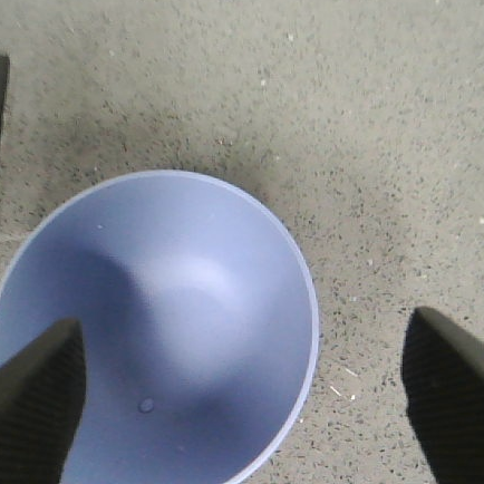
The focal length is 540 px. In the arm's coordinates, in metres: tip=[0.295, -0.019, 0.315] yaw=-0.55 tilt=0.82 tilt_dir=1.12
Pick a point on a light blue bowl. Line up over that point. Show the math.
Light blue bowl: at (182, 277)
Where the gripper would land: (284, 409)
Offset right in the picture ≈ -0.057 m
Offset up in the picture ≈ 0.078 m
Picture right, in the arm's axes = (cos(yaw), sin(yaw)) = (cos(-0.55), sin(-0.55)) = (0.853, -0.523)
Picture up, in the arm's axes = (-sin(yaw), cos(yaw)) = (0.523, 0.853)
Move = offset right * picture right + offset up * picture up = -0.057 * (0.853, -0.523) + 0.078 * (0.523, 0.853) = (-0.008, 0.096) m
Target = tip + move = (0.295, -0.019) + (-0.008, 0.096) = (0.287, 0.077) m
Distance to move = sqrt((-0.008)^2 + 0.096^2) = 0.096 m
Lined up to begin with (within 0.02 m)? 0.096 >= 0.02, so no
